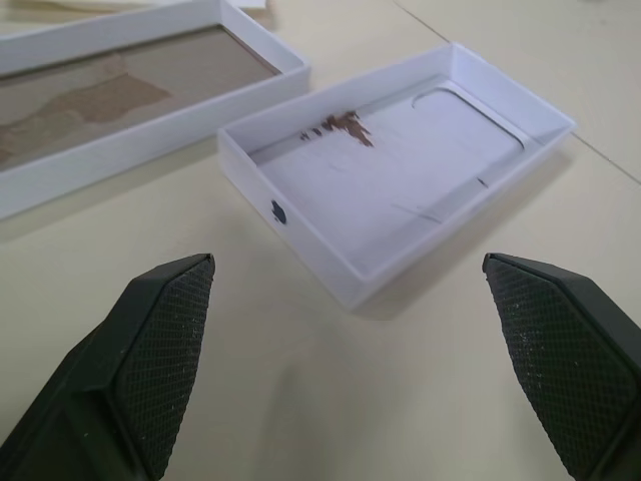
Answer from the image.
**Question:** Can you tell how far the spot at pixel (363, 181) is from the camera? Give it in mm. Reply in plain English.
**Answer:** About 222 millimeters.

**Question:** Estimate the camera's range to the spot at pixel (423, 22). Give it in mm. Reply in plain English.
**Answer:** Maybe 343 millimeters.

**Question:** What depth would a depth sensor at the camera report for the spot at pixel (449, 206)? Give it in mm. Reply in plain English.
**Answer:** Roughly 220 millimeters.

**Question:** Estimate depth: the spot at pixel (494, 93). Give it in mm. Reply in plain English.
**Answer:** The depth is 273 millimeters.

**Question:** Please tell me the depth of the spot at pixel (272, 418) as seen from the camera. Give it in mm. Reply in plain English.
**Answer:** About 141 millimeters.

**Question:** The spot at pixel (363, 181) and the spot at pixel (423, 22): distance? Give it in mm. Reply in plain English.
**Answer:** It comes to 211 millimeters.

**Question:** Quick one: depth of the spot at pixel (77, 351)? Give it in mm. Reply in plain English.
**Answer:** 61 millimeters or so.

